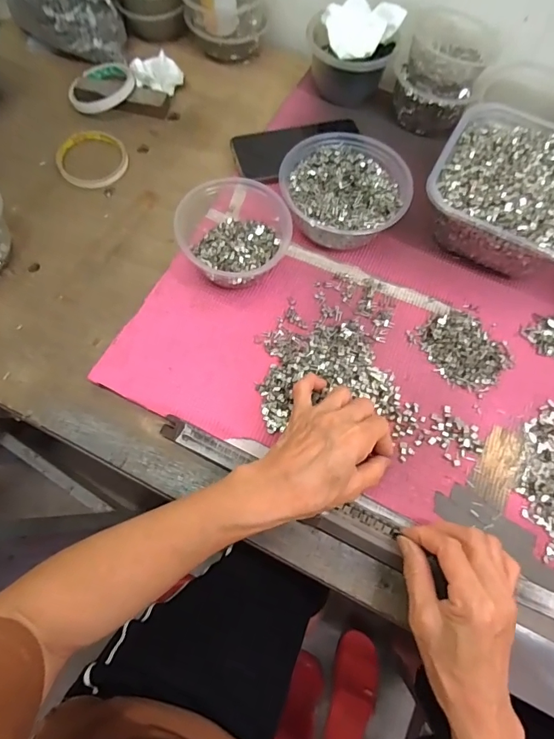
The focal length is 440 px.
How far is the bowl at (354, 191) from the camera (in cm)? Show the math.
Endpoints: (279, 190), (413, 190)
True size ≈ 14.7 cm
Apparent size = 413 − 279 = 134 px
Depth = focal length × true size / apparent size = 440 × 14.7 / 134 = 48.3 cm
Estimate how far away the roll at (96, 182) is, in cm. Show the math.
Endpoints: (54, 160), (128, 160)
True size ≈ 9.1 cm
Apparent size = 128 − 54 = 74 px
Depth = focal length × true size / apparent size = 440 × 9.1 / 74 = 54.1 cm
